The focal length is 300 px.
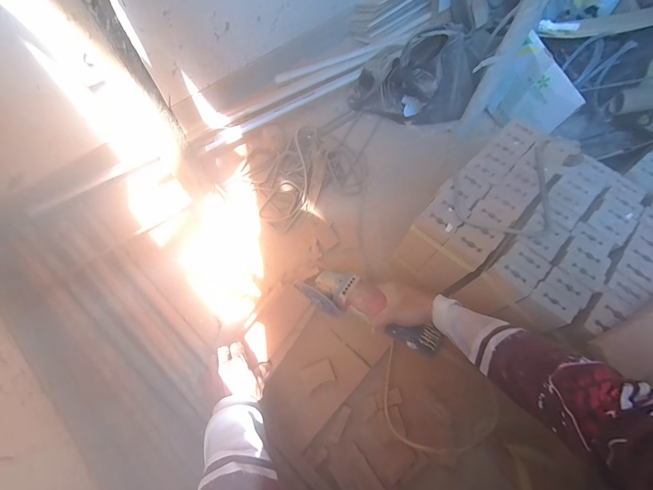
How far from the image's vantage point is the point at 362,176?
0.818m

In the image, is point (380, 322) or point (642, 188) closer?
point (380, 322)

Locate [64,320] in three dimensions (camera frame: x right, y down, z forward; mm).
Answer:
(-513, 147, 593)

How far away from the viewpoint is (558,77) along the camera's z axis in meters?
0.704

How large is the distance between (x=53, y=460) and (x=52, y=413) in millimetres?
121

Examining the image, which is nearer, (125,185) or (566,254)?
(566,254)

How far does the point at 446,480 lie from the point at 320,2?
1.230 metres

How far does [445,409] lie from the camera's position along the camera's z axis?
59.4 cm

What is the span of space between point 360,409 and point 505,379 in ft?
0.971

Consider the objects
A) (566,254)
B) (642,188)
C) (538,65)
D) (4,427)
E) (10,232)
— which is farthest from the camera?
(538,65)

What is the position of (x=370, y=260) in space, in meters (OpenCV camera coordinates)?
(0.107, 0.038, 0.738)

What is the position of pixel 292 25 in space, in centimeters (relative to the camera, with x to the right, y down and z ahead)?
(-9.9, -64.5, 89.1)

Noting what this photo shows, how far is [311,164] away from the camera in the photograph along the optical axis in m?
0.751

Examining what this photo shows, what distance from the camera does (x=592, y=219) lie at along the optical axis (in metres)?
0.530

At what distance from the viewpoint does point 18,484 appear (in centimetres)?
34.7

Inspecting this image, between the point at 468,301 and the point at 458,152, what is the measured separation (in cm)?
53.0

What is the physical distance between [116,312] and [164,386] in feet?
0.607

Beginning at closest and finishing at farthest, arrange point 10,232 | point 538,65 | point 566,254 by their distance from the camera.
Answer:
1. point 566,254
2. point 10,232
3. point 538,65

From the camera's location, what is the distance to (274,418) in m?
0.544

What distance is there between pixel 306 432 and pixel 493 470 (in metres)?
0.348

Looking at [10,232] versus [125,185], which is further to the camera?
[125,185]

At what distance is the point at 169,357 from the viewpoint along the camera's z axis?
0.580 metres

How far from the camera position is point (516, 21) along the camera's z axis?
0.653 m
